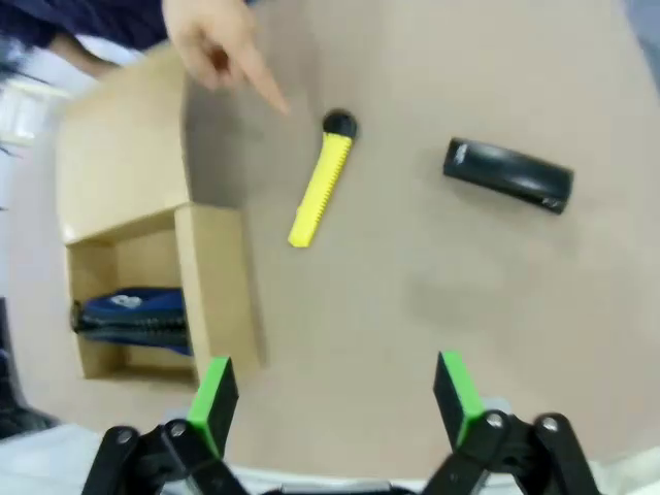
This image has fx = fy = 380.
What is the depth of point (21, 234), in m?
0.624
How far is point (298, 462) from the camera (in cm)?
38.7
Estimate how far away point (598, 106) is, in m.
0.276
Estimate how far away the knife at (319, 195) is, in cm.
38.0
